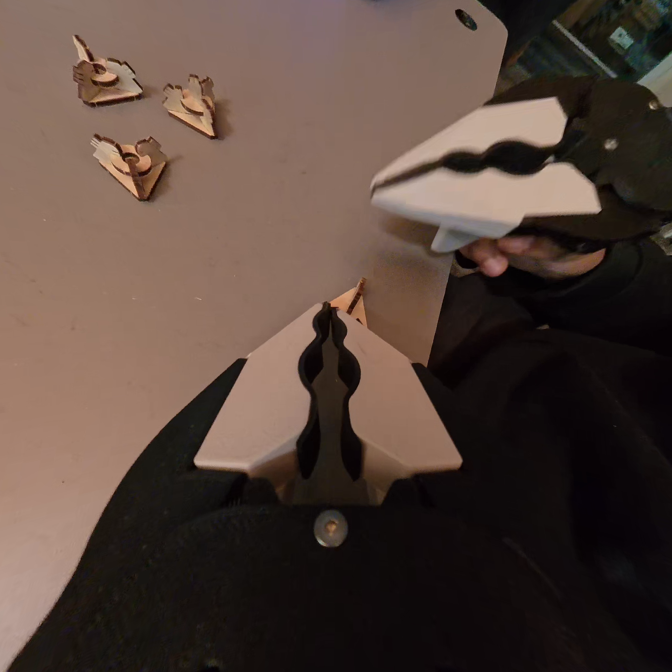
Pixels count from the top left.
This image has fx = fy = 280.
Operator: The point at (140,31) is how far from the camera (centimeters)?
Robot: about 18.1 cm
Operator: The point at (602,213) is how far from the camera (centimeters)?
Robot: about 12.8 cm
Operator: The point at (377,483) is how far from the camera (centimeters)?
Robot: about 7.4 cm
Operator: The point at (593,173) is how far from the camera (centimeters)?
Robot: about 13.7 cm
